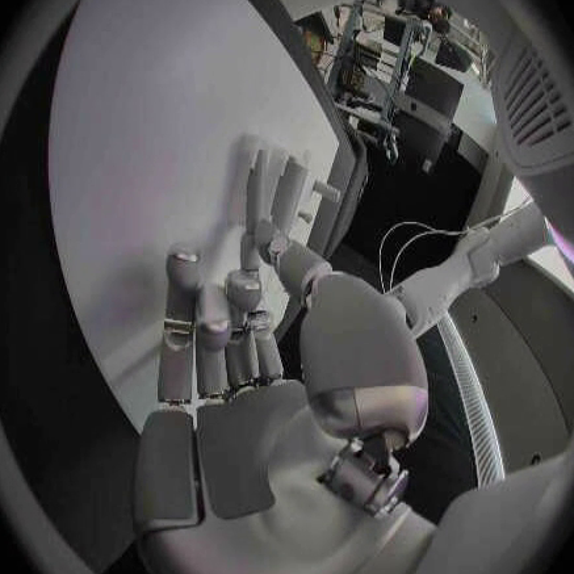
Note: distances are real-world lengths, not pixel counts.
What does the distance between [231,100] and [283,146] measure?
3.06 inches

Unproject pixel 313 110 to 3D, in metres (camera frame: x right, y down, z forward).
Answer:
(0.031, -0.167, 0.168)

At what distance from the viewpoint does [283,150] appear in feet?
0.506

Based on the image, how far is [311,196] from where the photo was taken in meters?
0.276

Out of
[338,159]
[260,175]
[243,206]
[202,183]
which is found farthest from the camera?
[338,159]

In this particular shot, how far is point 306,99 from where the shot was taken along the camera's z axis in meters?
0.146

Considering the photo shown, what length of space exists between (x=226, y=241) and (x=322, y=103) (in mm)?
193

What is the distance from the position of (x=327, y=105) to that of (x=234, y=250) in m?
0.213

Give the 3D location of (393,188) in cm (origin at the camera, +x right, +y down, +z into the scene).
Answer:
(113.1, -82.9, 156.4)

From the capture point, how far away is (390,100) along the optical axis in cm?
68.2

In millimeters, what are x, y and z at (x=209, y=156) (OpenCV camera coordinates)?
(-48, -64, 91)

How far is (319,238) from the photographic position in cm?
53.8

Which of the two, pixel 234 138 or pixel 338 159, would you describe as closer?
pixel 234 138

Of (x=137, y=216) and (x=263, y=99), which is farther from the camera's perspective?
(x=263, y=99)

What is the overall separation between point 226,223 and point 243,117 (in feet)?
0.218

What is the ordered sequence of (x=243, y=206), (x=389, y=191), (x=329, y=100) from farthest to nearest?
(x=389, y=191) > (x=329, y=100) > (x=243, y=206)

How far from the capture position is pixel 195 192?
0.311 feet

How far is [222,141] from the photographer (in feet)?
0.306

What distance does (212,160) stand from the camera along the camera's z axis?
0.310 feet

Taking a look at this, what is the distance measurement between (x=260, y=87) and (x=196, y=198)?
80 mm

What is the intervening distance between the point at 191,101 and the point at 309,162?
183 mm

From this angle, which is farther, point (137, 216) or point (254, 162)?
point (254, 162)

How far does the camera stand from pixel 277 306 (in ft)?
1.257
